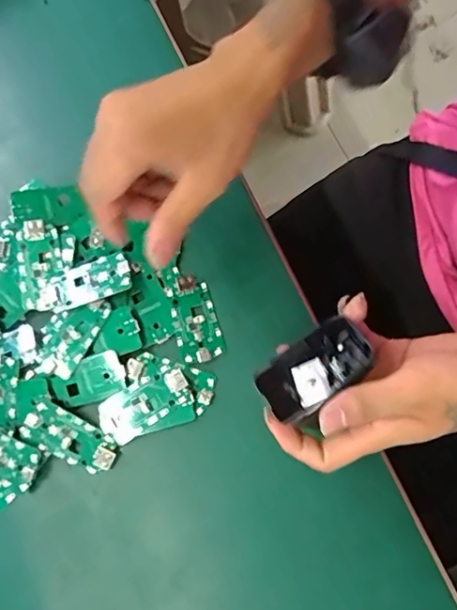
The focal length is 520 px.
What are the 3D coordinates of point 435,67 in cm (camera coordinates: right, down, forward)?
(21.5, -24.5, 52.4)

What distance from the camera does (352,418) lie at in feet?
0.936

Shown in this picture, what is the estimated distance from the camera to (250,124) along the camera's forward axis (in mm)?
301

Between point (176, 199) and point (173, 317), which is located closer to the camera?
point (176, 199)

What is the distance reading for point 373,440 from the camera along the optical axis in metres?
0.291

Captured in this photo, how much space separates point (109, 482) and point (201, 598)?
10.0 cm

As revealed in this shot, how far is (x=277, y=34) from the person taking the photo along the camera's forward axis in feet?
1.036

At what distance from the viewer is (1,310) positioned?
40.0cm

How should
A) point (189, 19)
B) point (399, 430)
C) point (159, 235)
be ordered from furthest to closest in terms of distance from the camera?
point (189, 19) → point (159, 235) → point (399, 430)

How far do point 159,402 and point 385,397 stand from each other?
0.523ft

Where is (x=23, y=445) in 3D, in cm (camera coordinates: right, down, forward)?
(-13.7, 9.5, 36.8)

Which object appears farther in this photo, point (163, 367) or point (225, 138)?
point (163, 367)

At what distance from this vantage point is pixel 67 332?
1.244 feet

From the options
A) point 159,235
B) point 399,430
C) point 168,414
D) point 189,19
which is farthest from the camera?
point 189,19

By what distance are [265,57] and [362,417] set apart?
0.216 meters

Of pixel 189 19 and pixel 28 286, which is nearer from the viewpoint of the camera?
pixel 28 286

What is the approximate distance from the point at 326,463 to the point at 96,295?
0.645ft

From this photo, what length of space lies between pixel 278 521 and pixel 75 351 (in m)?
0.188

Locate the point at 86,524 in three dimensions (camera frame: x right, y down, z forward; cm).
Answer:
(-9.4, 14.8, 36.0)

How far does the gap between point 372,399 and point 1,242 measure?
11.58 inches

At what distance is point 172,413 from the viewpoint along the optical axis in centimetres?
36.5

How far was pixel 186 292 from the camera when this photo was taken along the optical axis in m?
0.388

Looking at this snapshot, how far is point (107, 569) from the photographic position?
0.353 meters
